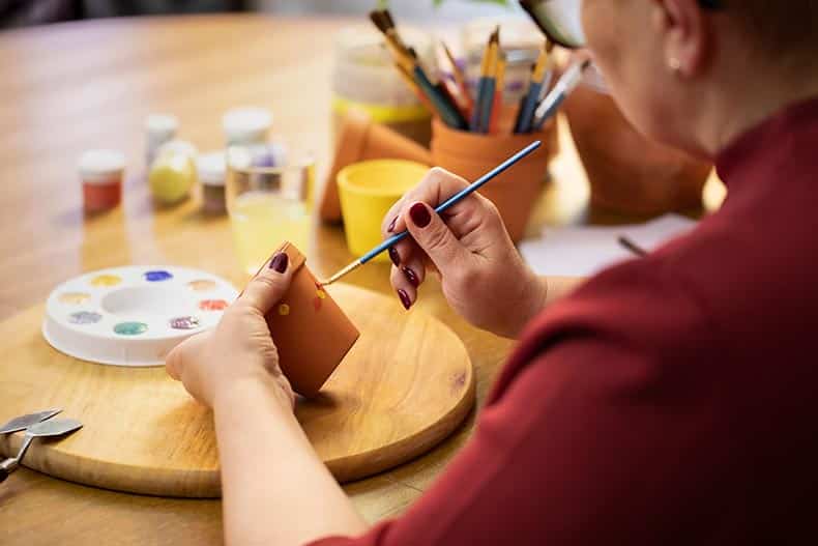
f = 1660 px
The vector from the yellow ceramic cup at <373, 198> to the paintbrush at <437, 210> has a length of 0.22 m.
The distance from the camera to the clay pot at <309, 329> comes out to 1.19 m.
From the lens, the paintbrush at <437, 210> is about 1.25 m away.
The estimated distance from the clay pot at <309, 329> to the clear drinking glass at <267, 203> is 0.32 m.
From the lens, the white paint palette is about 1.32 m away.
